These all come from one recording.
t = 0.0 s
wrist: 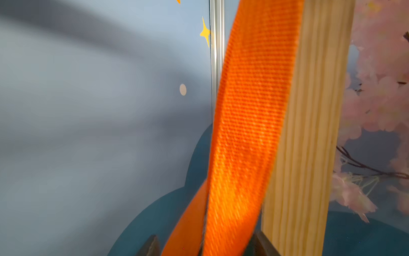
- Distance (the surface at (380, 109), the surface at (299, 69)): 17.5 centimeters
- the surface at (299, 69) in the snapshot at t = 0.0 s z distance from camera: 11.2 centimeters
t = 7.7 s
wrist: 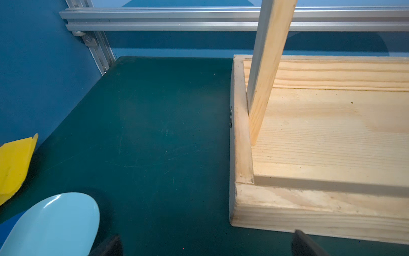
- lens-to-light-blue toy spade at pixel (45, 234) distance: 15.0 centimeters
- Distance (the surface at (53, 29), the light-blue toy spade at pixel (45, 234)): 33.4 centimeters
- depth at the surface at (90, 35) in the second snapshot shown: 37.1 centimeters
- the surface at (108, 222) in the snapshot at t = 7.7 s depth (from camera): 16.4 centimeters
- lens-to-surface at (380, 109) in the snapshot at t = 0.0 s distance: 20.2 centimeters
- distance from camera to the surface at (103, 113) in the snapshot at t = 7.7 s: 27.3 centimeters
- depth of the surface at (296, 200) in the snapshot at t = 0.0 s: 12.6 centimeters
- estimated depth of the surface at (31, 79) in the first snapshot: 16.9 centimeters
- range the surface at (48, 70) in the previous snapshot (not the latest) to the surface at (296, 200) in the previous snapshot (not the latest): 26.1 centimeters
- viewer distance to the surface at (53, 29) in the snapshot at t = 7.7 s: 31.9 centimeters
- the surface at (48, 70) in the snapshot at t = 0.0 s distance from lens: 18.0 centimeters
